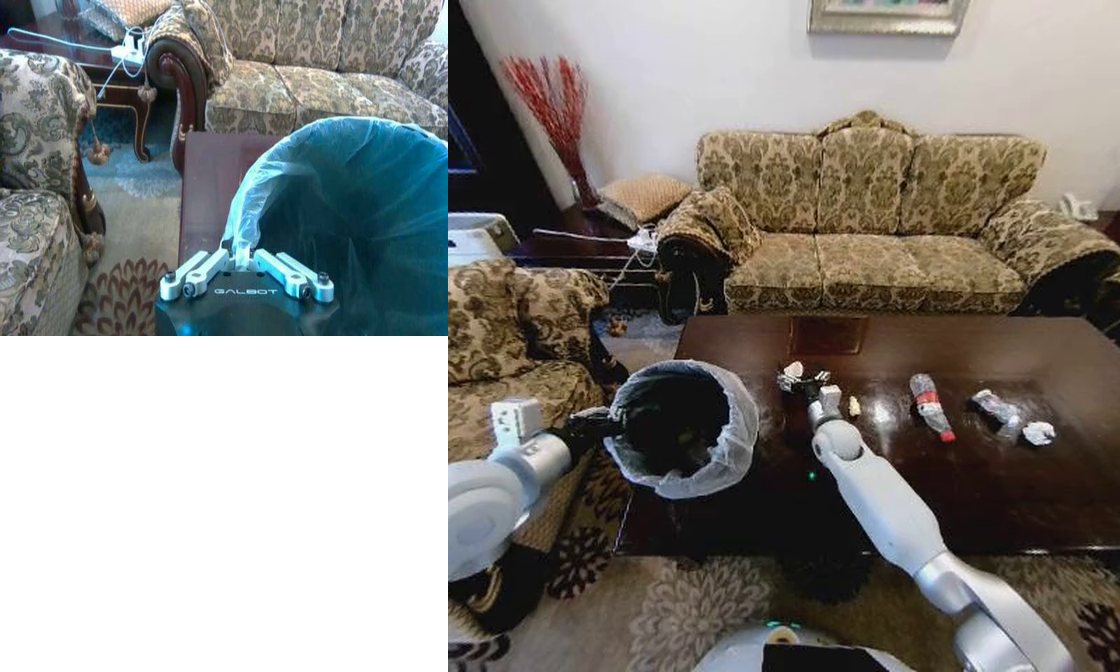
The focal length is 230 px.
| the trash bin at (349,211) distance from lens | 25.0 cm |
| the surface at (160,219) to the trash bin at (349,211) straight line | 110.5 cm |
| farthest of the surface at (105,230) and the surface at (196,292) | the surface at (105,230) |
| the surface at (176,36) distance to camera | 110.5 cm |
